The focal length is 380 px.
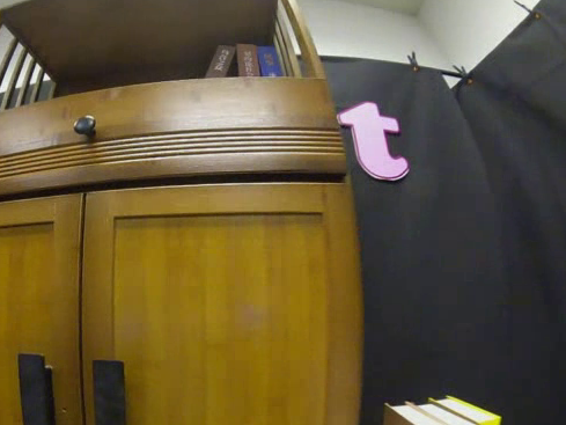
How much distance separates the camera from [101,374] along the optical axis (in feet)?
0.927

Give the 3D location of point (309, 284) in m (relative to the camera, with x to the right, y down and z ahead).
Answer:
(0.029, 0.081, 0.372)

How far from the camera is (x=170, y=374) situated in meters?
0.325

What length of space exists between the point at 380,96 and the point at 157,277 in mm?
1076

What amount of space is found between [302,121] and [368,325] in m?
0.673

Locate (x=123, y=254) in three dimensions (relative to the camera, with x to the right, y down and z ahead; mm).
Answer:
(-167, 47, 360)

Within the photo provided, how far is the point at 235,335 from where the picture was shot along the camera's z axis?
1.140ft

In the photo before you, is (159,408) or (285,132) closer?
(159,408)

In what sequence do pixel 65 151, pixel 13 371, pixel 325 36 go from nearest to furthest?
pixel 13 371, pixel 65 151, pixel 325 36

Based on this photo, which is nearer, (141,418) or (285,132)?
(141,418)

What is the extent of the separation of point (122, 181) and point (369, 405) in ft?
2.816

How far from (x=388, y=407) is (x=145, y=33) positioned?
1.014 m

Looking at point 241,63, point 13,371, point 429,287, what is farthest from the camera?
point 429,287

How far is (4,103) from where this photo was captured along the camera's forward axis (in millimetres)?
607

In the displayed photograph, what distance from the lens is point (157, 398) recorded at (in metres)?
0.315

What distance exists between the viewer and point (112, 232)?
0.365m

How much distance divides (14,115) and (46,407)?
17.26 inches

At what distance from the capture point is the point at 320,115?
0.451 metres

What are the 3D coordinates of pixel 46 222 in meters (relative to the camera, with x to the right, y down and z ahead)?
(-0.263, 0.003, 0.358)

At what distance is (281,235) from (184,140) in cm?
16.7

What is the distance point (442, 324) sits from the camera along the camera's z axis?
915 millimetres

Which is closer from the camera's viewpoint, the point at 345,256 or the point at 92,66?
the point at 345,256

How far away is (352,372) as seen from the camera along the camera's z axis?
0.347 m
